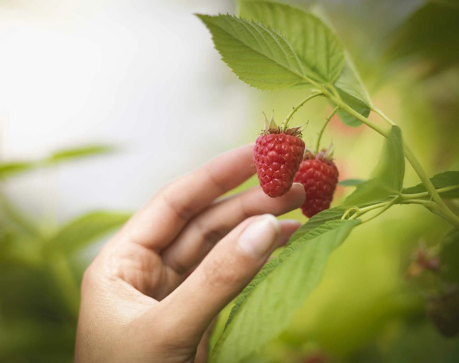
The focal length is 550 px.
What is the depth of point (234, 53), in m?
0.181
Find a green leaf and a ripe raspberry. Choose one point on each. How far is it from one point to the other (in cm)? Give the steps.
Green leaf: pixel (255, 52), depth ≈ 18.1 cm
Ripe raspberry: pixel (277, 158), depth ≈ 19.5 cm
Difference across the image ≈ 3.5 cm
Depth difference = 19.5 - 18.1 = 1.4 cm
Total distance = √(difference across the image² + depth difference²) = √(3.5² + 1.4²) = 3.8 cm
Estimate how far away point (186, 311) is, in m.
0.185
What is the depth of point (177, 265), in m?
0.289
